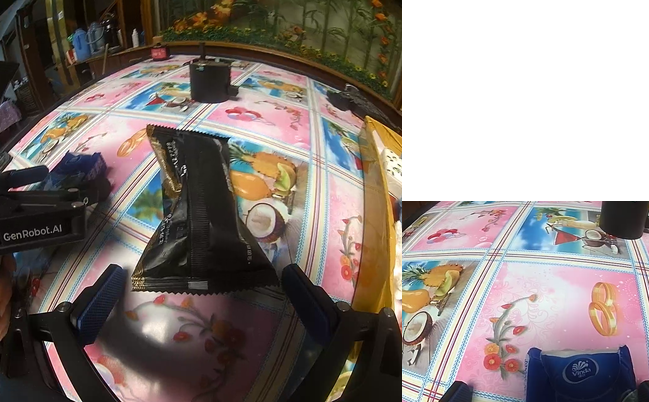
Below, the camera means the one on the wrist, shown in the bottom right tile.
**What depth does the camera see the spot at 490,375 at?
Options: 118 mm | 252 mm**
118 mm

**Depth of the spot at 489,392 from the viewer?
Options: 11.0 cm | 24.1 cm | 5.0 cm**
11.0 cm

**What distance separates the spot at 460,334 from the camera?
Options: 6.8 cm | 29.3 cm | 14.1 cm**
14.1 cm

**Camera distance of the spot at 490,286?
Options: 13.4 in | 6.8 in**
6.8 in

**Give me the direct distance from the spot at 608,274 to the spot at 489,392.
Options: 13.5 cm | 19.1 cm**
13.5 cm

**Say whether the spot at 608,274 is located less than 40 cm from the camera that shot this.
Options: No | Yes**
Yes

